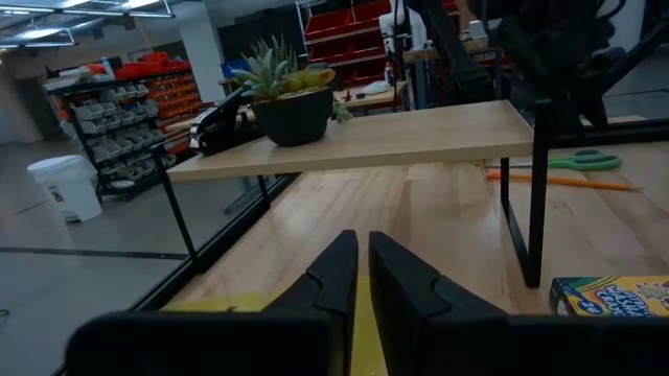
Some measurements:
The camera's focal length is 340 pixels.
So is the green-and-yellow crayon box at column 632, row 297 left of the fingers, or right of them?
right
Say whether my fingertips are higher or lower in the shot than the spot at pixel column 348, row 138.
lower
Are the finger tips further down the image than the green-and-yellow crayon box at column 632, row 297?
no
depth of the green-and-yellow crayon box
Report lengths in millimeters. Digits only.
272
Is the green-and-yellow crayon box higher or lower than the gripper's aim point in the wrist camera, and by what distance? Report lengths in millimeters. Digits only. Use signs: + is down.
+118
